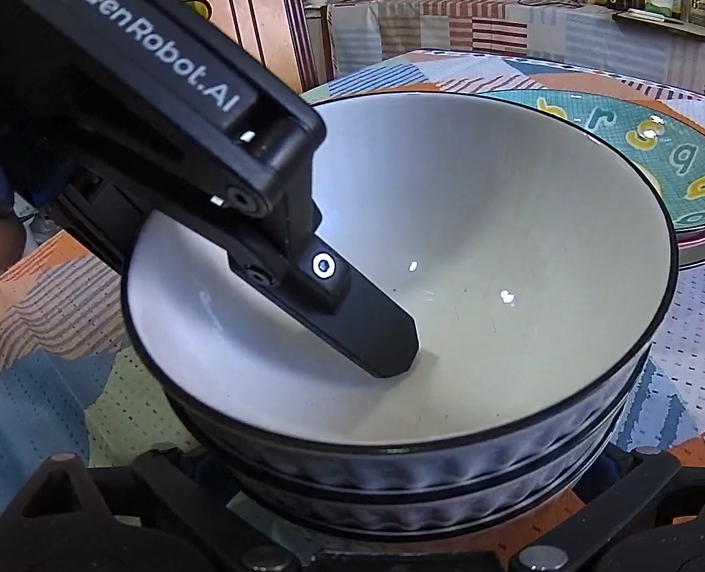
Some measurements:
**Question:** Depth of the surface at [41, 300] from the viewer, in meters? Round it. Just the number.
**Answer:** 0.29

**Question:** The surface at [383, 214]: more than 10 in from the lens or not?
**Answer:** no

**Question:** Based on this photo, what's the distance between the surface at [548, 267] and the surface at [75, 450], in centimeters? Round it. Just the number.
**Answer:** 21

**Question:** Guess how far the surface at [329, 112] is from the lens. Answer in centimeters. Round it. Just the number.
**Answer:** 13

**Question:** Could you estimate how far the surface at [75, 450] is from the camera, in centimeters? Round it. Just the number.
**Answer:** 18

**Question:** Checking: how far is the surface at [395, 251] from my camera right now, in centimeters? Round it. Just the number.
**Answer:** 15

